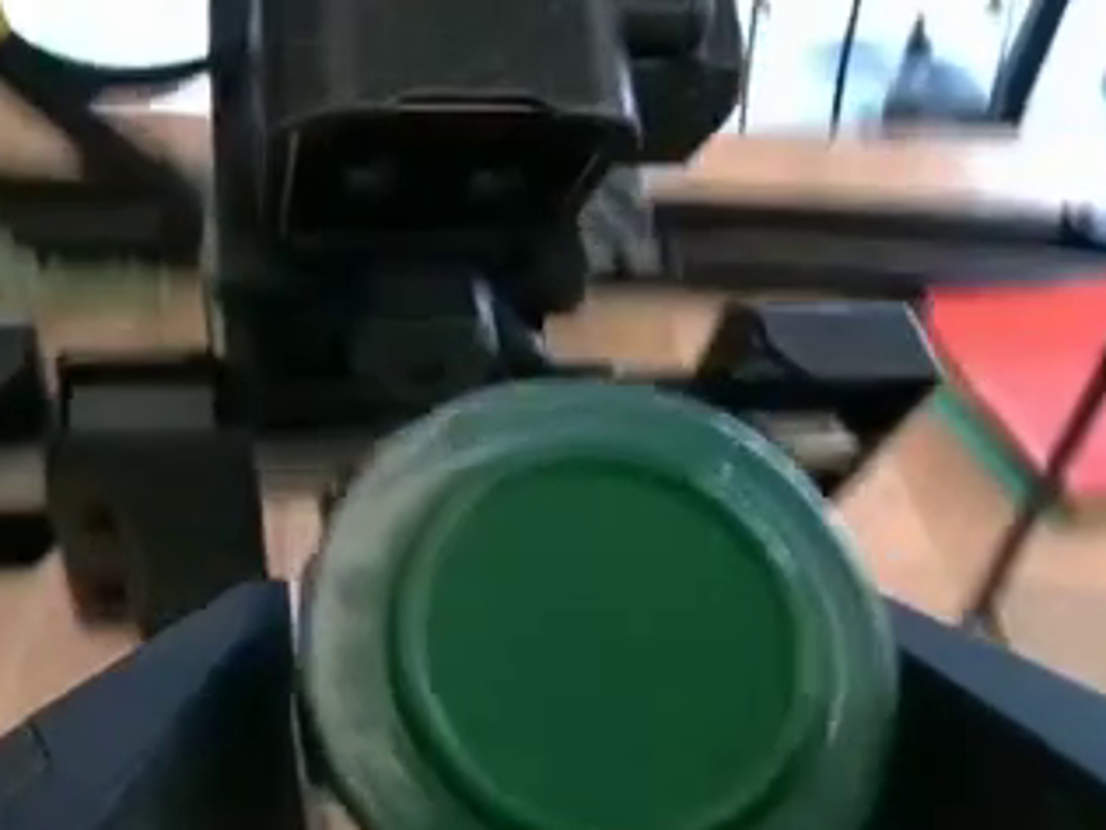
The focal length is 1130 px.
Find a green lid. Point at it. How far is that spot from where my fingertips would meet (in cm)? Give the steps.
Where the fingertips would meet: pixel (557, 627), depth: about 10.9 cm
Green lid: pixel (589, 656), depth: about 7.9 cm
Ahead = object depth - fingertip depth = 7.9 - 10.9 = -3.0 cm
Right of the fingertips: about -0.1 cm
Down from the fingertips: about -0.3 cm
Distance = sqrt(ahead^2 + right^2 + down^2) = sqrt((-3.0)^2 + (-0.1)^2 + (-0.3)^2) = 3.0 cm
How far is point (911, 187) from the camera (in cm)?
65.1
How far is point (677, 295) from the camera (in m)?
0.58
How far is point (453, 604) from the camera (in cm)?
8.0
